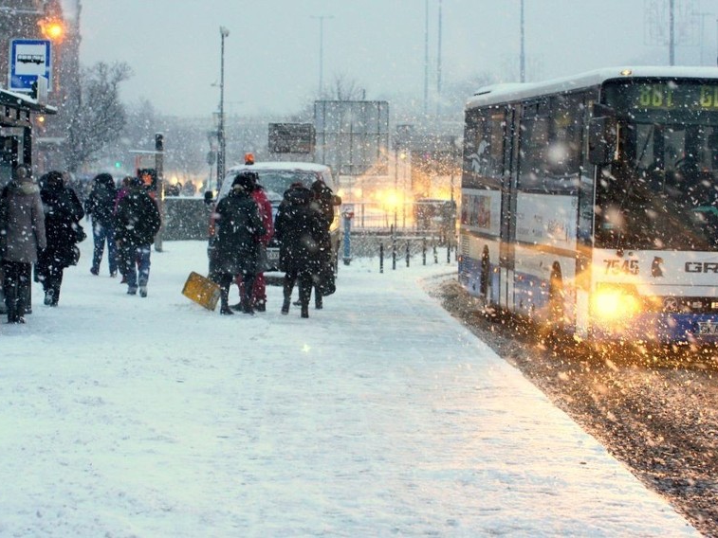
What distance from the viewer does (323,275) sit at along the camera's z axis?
63.3 ft

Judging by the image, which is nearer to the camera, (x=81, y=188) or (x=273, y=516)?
(x=273, y=516)

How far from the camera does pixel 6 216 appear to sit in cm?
1616

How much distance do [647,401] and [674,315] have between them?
2.69 metres

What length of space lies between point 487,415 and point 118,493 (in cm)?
390

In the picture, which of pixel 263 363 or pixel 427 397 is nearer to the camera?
pixel 427 397

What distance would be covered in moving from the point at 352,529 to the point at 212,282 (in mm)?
12734

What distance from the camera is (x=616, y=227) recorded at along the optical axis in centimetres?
1460

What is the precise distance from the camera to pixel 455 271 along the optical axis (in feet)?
105

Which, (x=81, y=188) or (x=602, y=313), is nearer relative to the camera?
(x=602, y=313)

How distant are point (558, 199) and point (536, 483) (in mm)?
8613

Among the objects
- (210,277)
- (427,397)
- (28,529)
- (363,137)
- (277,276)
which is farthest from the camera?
(363,137)

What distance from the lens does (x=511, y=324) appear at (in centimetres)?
2001

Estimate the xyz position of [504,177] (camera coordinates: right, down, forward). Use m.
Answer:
(2.03, -1.28, 19.26)

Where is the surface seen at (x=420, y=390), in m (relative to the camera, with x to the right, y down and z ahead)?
(0.52, 1.04, 11.72)

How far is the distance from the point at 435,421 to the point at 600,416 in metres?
1.69

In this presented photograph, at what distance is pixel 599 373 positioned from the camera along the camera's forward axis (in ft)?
46.6

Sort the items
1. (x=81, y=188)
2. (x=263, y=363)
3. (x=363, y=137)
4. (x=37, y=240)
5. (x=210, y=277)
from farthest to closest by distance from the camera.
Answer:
(x=81, y=188) > (x=363, y=137) > (x=210, y=277) > (x=37, y=240) > (x=263, y=363)

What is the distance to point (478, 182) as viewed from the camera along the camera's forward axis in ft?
69.5

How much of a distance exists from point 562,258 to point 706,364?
1.98 m

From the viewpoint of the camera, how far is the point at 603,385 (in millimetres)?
13133

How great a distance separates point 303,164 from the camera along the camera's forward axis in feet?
78.9

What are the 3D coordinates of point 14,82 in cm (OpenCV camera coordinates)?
(-445, -241, 1778)
